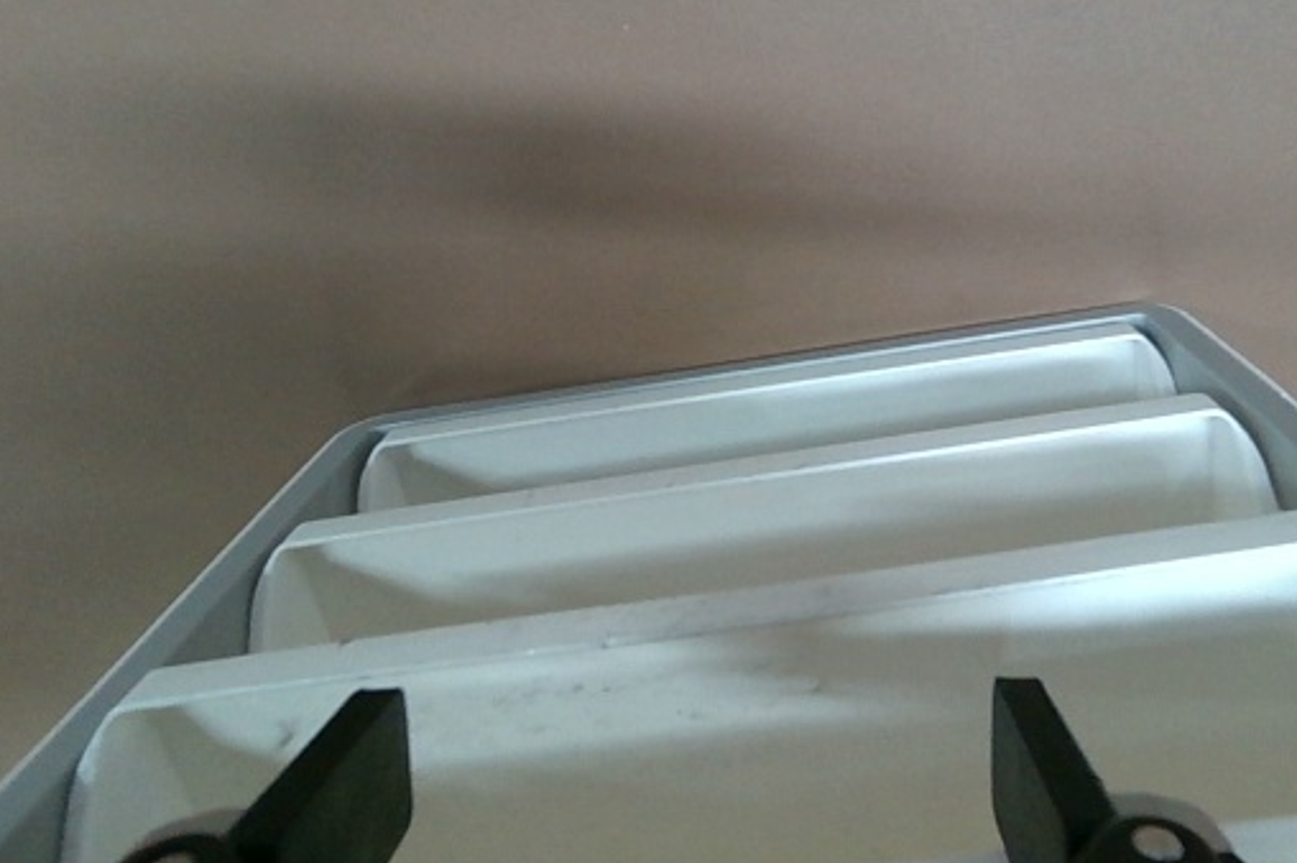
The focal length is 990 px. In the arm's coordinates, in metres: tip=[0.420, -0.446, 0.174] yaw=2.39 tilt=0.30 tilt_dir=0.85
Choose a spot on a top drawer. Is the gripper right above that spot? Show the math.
Top drawer: at (785, 716)
Where the gripper would land: (709, 616)
Error right in the image ~ 0.014 m
Error up in the image ~ -0.021 m
Image right, in the arm's axes = (cos(yaw), sin(yaw)) = (cos(2.39), sin(2.39)) = (-0.731, 0.683)
Image up, in the arm's axes = (-sin(yaw), cos(yaw)) = (-0.683, -0.731)
Move = error right * image right + error up * image up = 0.014 * (-0.731, 0.683) + (-0.021) * (-0.683, -0.731) = (0.004, 0.025) m
Goal = tip + move = (0.420, -0.446) + (0.004, 0.025) = (0.424, -0.421) m
Length of the move = sqrt(0.004**2 + 0.025**2) = 0.025 m
Lined up (within 0.02 m)? 0.025 >= 0.02, so no
